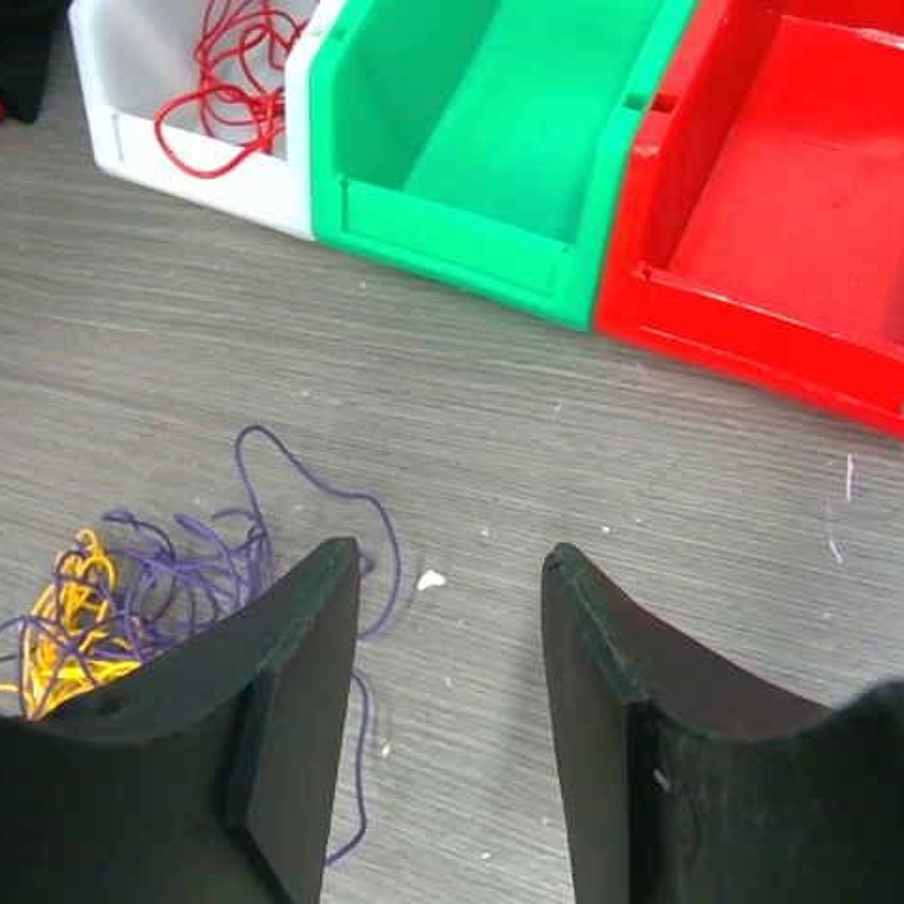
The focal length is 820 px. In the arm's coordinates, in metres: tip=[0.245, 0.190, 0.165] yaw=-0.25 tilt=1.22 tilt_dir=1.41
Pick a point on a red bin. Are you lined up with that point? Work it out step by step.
Red bin: pixel (855, 189)
Spot straight below the gripper: (559, 650)
Offset right in the image ≈ 0.122 m
Offset up in the image ≈ 0.167 m
Image right, in the arm's axes = (cos(yaw), sin(yaw)) = (cos(-0.25), sin(-0.25)) = (0.969, -0.247)
Image up, in the arm's axes = (-sin(yaw), cos(yaw)) = (0.247, 0.969)
Move = offset right × image right + offset up × image up = 0.122 × (0.969, -0.247) + 0.167 × (0.247, 0.969) = (0.159, 0.132) m
Target = tip + move = (0.245, 0.190) + (0.159, 0.132) = (0.404, 0.322) m
Distance to move = √(0.159² + 0.132²) = 0.207 m
Lined up (within 0.02 m)? 0.207 ≥ 0.02, so no
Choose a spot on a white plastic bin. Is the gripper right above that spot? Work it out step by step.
White plastic bin: pixel (129, 89)
Spot straight below the gripper: (559, 650)
Offset right in the image ≈ -0.170 m
Offset up in the image ≈ 0.241 m
Image right, in the arm's axes = (cos(yaw), sin(yaw)) = (cos(-0.25), sin(-0.25)) = (0.969, -0.247)
Image up, in the arm's axes = (-sin(yaw), cos(yaw)) = (0.247, 0.969)
Move = offset right × image right + offset up × image up = -0.170 × (0.969, -0.247) + 0.241 × (0.247, 0.969) = (-0.105, 0.276) m
Target = tip + move = (0.245, 0.190) + (-0.105, 0.276) = (0.140, 0.466) m
Distance to move = √((-0.105)² + 0.276²) = 0.295 m
Lined up (within 0.02 m)? 0.295 ≥ 0.02, so no
